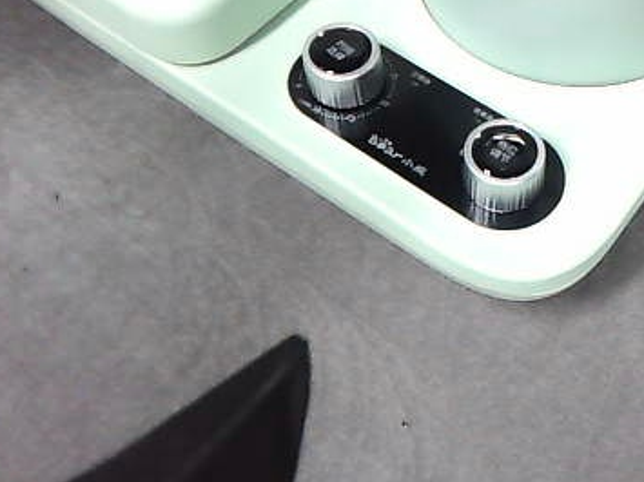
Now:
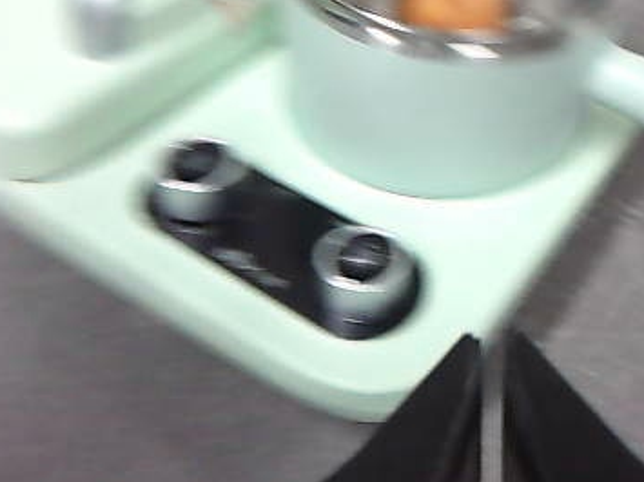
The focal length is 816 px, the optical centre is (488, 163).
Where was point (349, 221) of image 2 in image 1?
[489, 111]
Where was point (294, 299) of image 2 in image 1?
[437, 185]
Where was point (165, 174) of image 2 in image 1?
[312, 62]
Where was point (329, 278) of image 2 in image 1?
[471, 171]
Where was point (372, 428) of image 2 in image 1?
[509, 302]
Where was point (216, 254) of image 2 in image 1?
[362, 141]
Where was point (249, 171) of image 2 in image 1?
[389, 56]
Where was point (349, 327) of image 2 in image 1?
[489, 216]
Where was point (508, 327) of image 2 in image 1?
[641, 209]
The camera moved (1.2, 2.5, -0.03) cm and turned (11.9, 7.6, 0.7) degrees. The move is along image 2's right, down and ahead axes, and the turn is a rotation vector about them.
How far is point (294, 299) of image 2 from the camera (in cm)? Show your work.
In image 1: (437, 185)
Lens distortion: small
Without the rotation = (437, 185) rotated by (-11.9, -7.6, -0.7) degrees = (325, 362)
Shift in y = 362 - 299 = 63 px
Pixels from centre = 362 - 163 = 199 px
Depth = (focal length × move down - pixels from centre × move ahead) / shift = (816 × 2.5 - 199 × (-0.03)) / 63 = (2040 - (-5.97)) / 63 = 2045.97 / 63 = 32.5 cm
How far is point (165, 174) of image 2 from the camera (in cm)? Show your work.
In image 1: (312, 62)
Lens distortion: small
Without the rotation = (312, 62) rotated by (-11.9, -7.6, -0.7) degrees = (195, 235)
Shift in y = 235 - 174 = 61 px
Pixels from centre = 235 - 163 = 72 px
Depth = (focal length × move down - pixels from centre × move ahead) / shift = (816 × 2.5 - 72 × (-0.03)) / 61 = (2040 - (-2.16)) / 61 = 2042.16 / 61 = 33.5 cm
